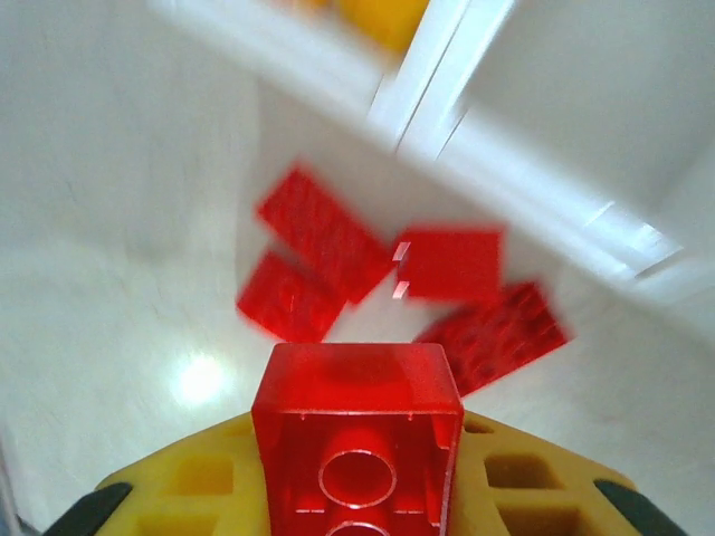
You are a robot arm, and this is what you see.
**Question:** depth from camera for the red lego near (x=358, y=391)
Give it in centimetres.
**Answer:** 6.6 centimetres

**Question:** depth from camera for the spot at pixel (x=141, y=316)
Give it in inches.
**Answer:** 8.9 inches

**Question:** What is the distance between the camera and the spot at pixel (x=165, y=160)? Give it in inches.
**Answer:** 8.5 inches

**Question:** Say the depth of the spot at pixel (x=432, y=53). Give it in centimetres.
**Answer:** 13.9 centimetres

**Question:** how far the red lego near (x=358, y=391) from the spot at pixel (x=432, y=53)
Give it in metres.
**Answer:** 0.116 metres

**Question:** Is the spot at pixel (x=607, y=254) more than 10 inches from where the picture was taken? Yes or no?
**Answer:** no

